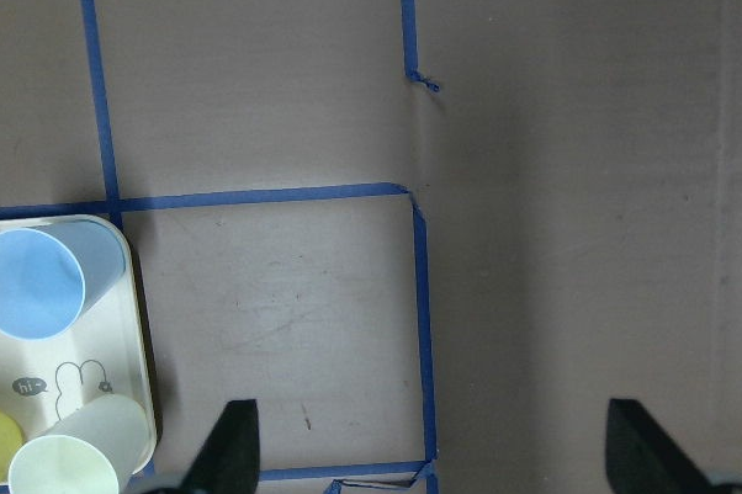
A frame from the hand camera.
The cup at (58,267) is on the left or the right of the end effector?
Left.
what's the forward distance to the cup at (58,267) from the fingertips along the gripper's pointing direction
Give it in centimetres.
About 28.8cm.
